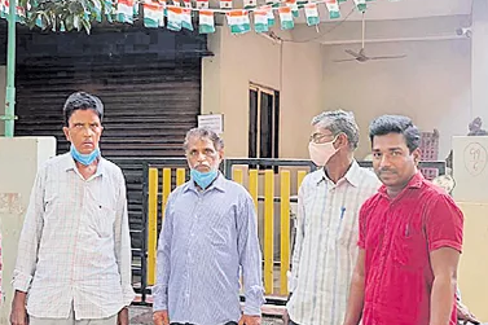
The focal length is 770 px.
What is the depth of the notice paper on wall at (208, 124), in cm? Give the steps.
Opposite edges: (197, 123), (223, 123)
True size ≈ 26.9 cm
Apparent size = 223 − 197 = 26 px
Depth = focal length × true size / apparent size = 770 × 26.9 / 26 = 796.7 cm
